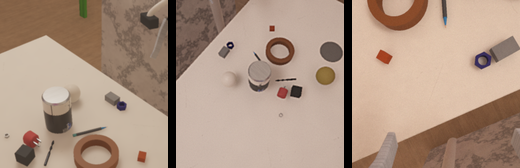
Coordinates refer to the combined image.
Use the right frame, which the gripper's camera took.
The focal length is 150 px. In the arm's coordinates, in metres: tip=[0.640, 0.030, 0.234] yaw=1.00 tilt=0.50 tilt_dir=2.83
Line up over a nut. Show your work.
Nut: pixel (485, 56)
Spot straight below the gripper: (458, 106)
Error right in the picture ≈ 0.050 m
Error up in the picture ≈ 0.089 m
Picture right, in the arm's axes = (cos(yaw), sin(yaw)) = (cos(1.00), sin(1.00)) = (0.540, 0.841)
Picture up, in the arm's axes = (-sin(yaw), cos(yaw)) = (-0.841, 0.540)
Move = error right × picture right + error up × picture up = 0.050 × (0.540, 0.841) + 0.089 × (-0.841, 0.540) = (-0.048, 0.090) m
Target = tip + move = (0.640, 0.030) + (-0.048, 0.090) = (0.592, 0.120) m
Length of the move = √((-0.048)² + 0.090²) = 0.102 m
Already lined up (within 0.02 m)? 0.102 ≥ 0.02, so no
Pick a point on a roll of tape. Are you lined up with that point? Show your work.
Roll of tape: pixel (403, 19)
Spot straight below the gripper: (458, 106)
Error right in the picture ≈ -0.092 m
Error up in the picture ≈ 0.160 m
Picture right, in the arm's axes = (cos(yaw), sin(yaw)) = (cos(1.00), sin(1.00)) = (0.540, 0.841)
Picture up, in the arm's axes = (-sin(yaw), cos(yaw)) = (-0.841, 0.540)
Move = error right × picture right + error up × picture up = -0.092 × (0.540, 0.841) + 0.160 × (-0.841, 0.540) = (-0.184, 0.009) m
Target = tip + move = (0.640, 0.030) + (-0.184, 0.009) = (0.456, 0.039) m
Length of the move = √((-0.184)² + 0.009²) = 0.184 m
Lined up (within 0.02 m)? 0.184 ≥ 0.02, so no
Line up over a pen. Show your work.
Pen: pixel (444, 4)
Spot straight below the gripper: (458, 106)
Error right in the picture ≈ -0.019 m
Error up in the picture ≈ 0.186 m
Picture right, in the arm's axes = (cos(yaw), sin(yaw)) = (cos(1.00), sin(1.00)) = (0.540, 0.841)
Picture up, in the arm's axes = (-sin(yaw), cos(yaw)) = (-0.841, 0.540)
Move = error right × picture right + error up × picture up = -0.019 × (0.540, 0.841) + 0.186 × (-0.841, 0.540) = (-0.167, 0.084) m
Target = tip + move = (0.640, 0.030) + (-0.167, 0.084) = (0.473, 0.114) m
Length of the move = √((-0.167)² + 0.084²) = 0.187 m
Already lined up (within 0.02 m)? 0.187 ≥ 0.02, so no
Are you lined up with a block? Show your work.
Block: pixel (504, 49)
Spot straight below the gripper: (458, 106)
Error right in the picture ≈ 0.078 m
Error up in the picture ≈ 0.097 m
Picture right, in the arm's axes = (cos(yaw), sin(yaw)) = (cos(1.00), sin(1.00)) = (0.540, 0.841)
Picture up, in the arm's axes = (-sin(yaw), cos(yaw)) = (-0.841, 0.540)
Move = error right × picture right + error up × picture up = 0.078 × (0.540, 0.841) + 0.097 × (-0.841, 0.540) = (-0.039, 0.118) m
Target = tip + move = (0.640, 0.030) + (-0.039, 0.118) = (0.601, 0.148) m
Length of the move = √((-0.039)² + 0.118²) = 0.124 m
Lined up (within 0.02 m)? 0.124 ≥ 0.02, so no
